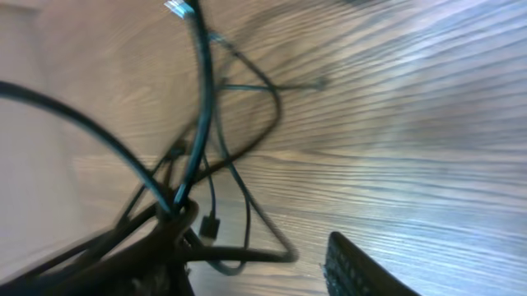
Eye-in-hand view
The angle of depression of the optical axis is 52 degrees.
